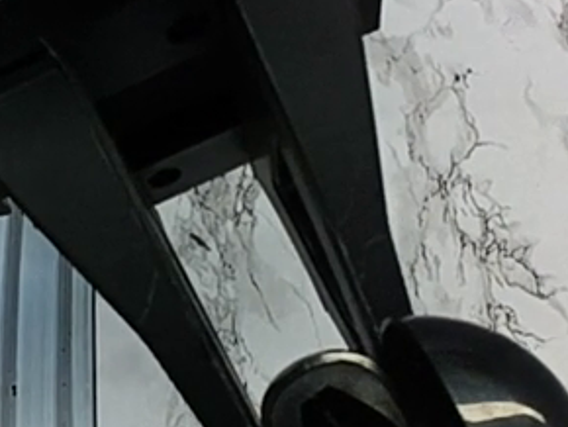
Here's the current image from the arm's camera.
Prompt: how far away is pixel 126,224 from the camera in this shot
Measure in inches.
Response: Approximately 3.7 inches.

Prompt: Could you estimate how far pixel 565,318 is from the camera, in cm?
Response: I'd estimate 32.8 centimeters.

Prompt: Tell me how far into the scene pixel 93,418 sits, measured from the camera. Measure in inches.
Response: 11.9 inches.

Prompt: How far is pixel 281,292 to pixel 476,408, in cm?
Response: Roughly 25.4 centimeters in a straight line.

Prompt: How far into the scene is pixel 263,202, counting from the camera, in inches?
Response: Close to 14.0 inches.

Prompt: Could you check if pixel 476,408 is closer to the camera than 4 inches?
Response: yes

